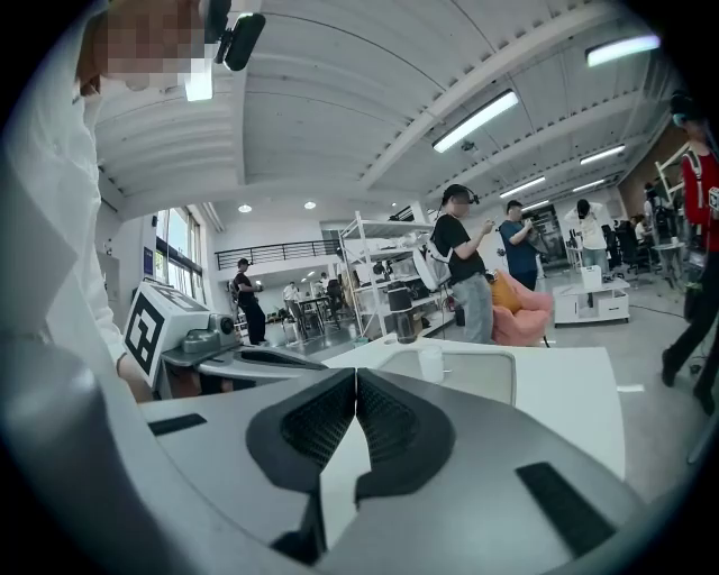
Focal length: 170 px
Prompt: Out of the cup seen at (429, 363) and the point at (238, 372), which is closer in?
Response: the point at (238, 372)

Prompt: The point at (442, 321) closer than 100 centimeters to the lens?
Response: no

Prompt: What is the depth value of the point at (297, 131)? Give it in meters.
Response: around 1.561 meters

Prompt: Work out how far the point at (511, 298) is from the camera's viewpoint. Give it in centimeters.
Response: around 140.4 centimeters

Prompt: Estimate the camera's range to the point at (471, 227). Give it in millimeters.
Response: around 5309 millimeters

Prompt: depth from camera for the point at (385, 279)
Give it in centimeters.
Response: around 255.4 centimeters

